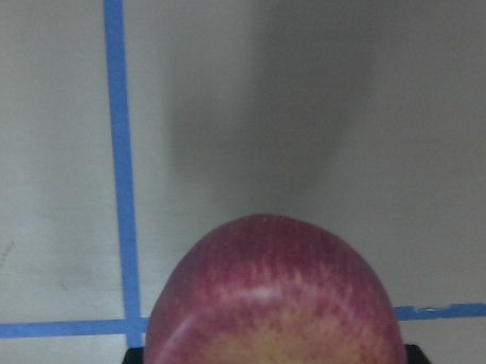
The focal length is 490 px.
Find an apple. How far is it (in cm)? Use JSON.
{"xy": [273, 338], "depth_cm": 11.6}
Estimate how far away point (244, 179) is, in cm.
28.2
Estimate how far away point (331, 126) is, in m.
0.28
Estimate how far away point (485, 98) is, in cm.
28.1
